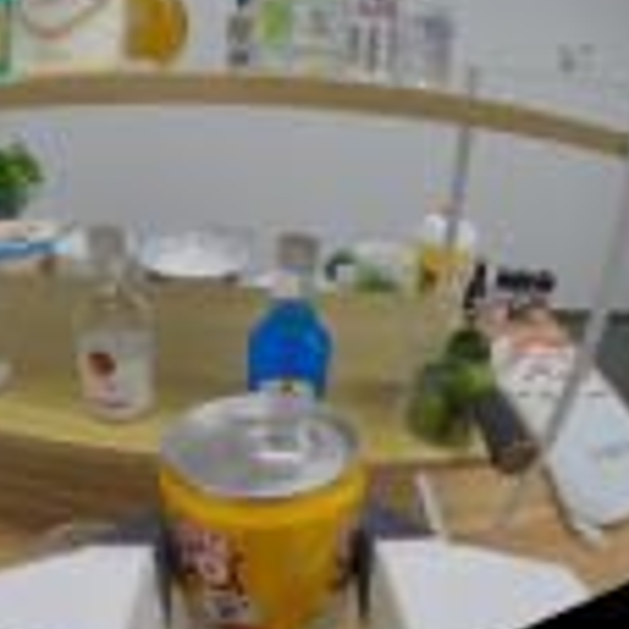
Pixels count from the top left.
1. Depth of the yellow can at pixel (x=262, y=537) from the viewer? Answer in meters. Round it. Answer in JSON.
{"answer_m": 0.09}
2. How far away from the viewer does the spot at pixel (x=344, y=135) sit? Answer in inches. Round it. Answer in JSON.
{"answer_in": 74}
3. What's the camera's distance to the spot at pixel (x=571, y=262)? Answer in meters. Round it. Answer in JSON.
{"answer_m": 2.28}
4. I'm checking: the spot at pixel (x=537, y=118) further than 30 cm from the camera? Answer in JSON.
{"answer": false}
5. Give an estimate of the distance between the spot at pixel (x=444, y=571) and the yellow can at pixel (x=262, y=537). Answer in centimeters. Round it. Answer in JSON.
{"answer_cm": 4}
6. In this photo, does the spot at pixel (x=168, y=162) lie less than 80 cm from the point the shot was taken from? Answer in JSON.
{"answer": false}
